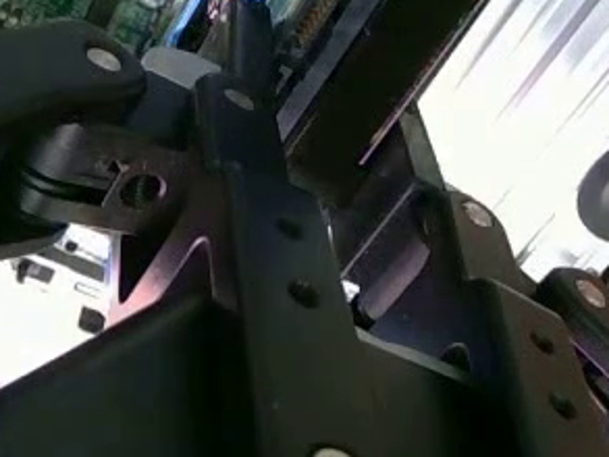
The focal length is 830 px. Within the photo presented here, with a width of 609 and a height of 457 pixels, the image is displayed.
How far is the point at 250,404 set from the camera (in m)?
0.071

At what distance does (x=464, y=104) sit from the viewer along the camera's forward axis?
51.0 cm

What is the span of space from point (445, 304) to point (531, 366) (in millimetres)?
21

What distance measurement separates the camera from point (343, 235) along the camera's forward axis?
14.5 centimetres

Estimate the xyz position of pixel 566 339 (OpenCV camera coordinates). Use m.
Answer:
(0.031, 0.013, 0.103)

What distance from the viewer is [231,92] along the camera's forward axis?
4.56 inches

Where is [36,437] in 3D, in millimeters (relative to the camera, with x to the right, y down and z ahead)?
(-21, 17, 66)

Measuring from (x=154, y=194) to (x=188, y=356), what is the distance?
4.0 cm

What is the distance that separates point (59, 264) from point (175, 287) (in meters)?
0.275

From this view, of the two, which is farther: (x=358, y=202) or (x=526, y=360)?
(x=358, y=202)

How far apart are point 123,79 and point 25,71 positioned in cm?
1.5

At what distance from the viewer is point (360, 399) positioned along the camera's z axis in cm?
7.7

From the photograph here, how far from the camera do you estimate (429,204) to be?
133 millimetres

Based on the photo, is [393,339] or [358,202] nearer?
[393,339]

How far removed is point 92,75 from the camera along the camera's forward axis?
10.3 cm

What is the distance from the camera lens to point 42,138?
0.100 metres

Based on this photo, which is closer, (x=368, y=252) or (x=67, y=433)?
(x=67, y=433)

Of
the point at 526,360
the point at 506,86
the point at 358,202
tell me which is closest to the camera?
the point at 526,360

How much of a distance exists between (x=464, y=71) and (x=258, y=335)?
17.47 inches

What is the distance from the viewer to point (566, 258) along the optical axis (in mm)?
588

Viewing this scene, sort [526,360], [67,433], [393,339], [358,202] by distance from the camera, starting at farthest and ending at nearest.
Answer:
1. [358,202]
2. [393,339]
3. [526,360]
4. [67,433]

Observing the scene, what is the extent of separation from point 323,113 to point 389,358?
0.058 m

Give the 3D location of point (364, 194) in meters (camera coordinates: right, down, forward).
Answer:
(0.011, -0.006, 0.148)
